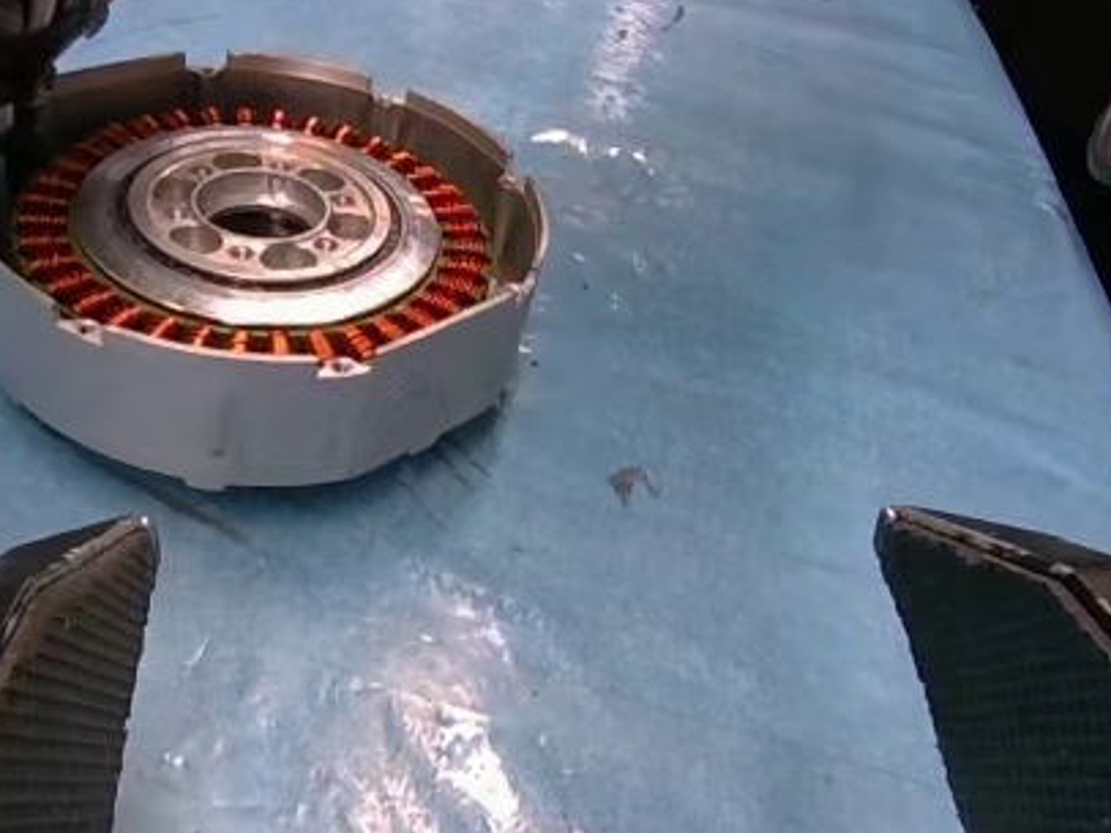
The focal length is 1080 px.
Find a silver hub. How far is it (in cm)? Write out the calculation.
Location: (227, 225)
Opposite edges: (72, 228), (438, 228)
Size in the image = 438 - 72 = 366 px
Actual size: about 5.8 cm
Depth = focal length * actual size / size in the image = 1080 * 5.8 / 366 = 17.1 cm
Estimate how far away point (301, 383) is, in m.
0.14
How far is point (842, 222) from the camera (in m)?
0.26
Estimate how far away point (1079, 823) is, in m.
0.07
